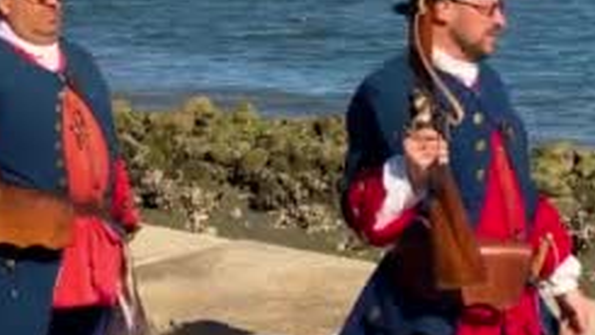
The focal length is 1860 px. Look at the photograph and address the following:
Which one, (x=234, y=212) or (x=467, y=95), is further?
(x=234, y=212)

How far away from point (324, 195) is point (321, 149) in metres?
1.45

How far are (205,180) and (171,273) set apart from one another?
22.9 ft

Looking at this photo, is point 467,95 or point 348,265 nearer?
point 467,95

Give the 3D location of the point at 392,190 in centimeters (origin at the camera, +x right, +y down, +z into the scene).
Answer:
(19, 5, 373)

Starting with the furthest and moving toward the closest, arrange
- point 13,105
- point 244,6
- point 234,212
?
point 244,6 > point 234,212 > point 13,105

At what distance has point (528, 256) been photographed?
150 inches

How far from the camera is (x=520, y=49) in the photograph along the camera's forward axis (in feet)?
104

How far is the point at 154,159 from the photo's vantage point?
13.4 meters

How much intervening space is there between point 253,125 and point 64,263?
11.3 meters

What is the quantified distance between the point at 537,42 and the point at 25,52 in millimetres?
29283

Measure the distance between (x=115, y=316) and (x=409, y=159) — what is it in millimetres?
1293

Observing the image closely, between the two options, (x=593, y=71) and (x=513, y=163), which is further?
(x=593, y=71)

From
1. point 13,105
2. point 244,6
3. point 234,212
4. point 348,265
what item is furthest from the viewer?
point 244,6

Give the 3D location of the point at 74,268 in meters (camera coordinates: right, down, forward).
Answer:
(-0.54, 0.24, 4.48)

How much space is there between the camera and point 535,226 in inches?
157

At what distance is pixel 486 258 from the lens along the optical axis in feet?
12.2

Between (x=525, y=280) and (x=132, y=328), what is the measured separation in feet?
4.13

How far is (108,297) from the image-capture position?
457 cm

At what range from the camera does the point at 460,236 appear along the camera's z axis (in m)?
3.63

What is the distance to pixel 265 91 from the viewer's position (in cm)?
2641

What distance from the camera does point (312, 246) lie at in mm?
10745

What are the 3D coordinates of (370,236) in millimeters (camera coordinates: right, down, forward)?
(148, 140, 3801)
